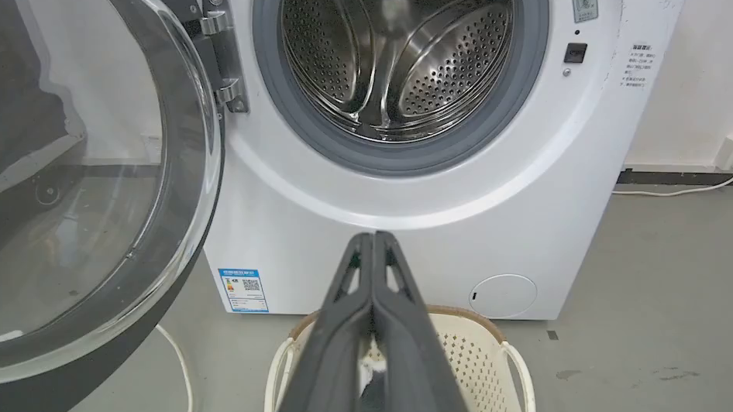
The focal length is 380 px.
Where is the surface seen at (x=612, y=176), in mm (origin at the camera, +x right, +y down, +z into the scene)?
(328, -39, 490)

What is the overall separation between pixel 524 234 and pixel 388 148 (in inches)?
9.40

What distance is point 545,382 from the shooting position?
59.6 centimetres

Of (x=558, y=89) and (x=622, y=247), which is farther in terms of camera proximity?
(x=622, y=247)

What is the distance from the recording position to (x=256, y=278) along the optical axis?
2.104 feet

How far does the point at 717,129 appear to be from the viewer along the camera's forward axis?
0.980m

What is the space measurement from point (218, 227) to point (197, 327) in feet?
0.836

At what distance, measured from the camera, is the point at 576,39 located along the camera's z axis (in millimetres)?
422

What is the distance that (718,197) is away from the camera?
3.324ft

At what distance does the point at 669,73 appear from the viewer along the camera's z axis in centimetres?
91.1

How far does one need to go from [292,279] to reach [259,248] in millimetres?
79

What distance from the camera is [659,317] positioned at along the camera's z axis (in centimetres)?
69.1

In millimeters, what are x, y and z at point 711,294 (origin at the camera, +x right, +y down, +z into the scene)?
(718, 184, 729)

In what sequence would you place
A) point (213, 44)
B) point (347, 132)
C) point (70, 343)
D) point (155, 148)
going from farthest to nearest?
point (347, 132)
point (213, 44)
point (155, 148)
point (70, 343)

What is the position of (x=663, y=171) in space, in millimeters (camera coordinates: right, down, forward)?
(862, -102, 1051)

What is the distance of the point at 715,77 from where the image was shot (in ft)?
2.977

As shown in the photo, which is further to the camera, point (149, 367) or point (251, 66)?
point (149, 367)

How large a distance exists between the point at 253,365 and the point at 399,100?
0.614 meters

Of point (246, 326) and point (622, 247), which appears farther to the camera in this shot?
point (622, 247)

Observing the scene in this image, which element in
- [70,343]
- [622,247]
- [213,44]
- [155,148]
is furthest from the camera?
[622,247]

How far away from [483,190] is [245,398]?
48.8 cm

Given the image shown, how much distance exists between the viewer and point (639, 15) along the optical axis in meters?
0.387

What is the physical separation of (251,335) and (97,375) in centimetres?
35.7
